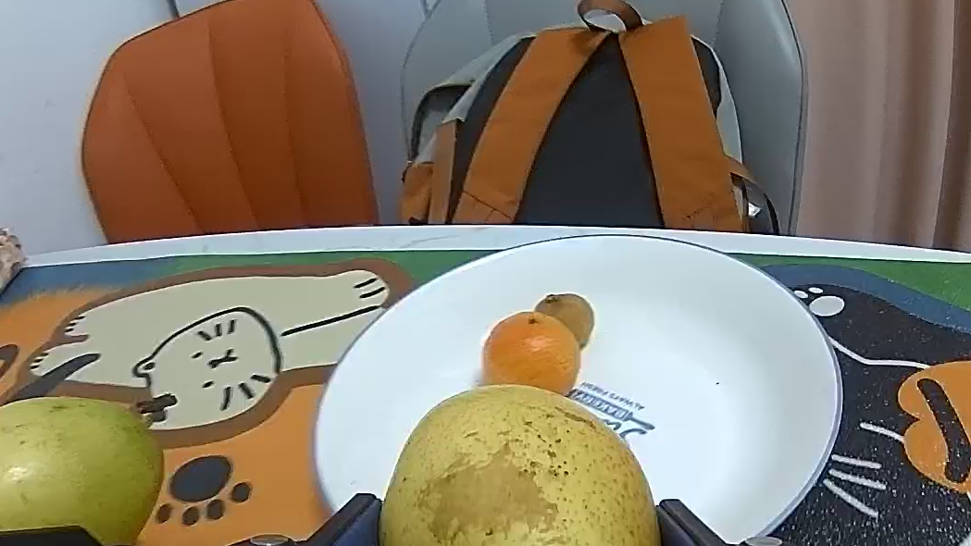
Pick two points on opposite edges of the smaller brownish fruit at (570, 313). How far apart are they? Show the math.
Physical size ≈ 2.6 cm
Opposite edges: (548, 296), (592, 330)
Size in pixels = √((592 − 548)² + (330 − 296)²) = 56 px
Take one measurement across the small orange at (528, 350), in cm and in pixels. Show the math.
Physical size ≈ 4.2 cm
Opposite edges: (483, 344), (579, 357)
Size in pixels = √((579 − 483)² + (357 − 344)²) = 97 px
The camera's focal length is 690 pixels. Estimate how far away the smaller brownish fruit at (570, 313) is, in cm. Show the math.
Depth = focal length × physical size ÷ size in pixels = 690 × 2.6 ÷ 56 = 32.0 cm
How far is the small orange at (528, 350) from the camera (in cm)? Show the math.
Depth = focal length × physical size ÷ size in pixels = 690 × 4.2 ÷ 97 = 29.9 cm
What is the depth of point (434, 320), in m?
0.326
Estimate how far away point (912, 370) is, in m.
0.285
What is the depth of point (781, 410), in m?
0.253
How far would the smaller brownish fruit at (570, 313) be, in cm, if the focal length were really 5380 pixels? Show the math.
Depth = focal length × physical size ÷ size in pixels = 5380 × 2.6 ÷ 56 = 249.8 cm
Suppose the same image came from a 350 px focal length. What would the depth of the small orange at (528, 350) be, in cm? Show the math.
Depth = focal length × physical size ÷ size in pixels = 350 × 4.2 ÷ 97 = 15.2 cm
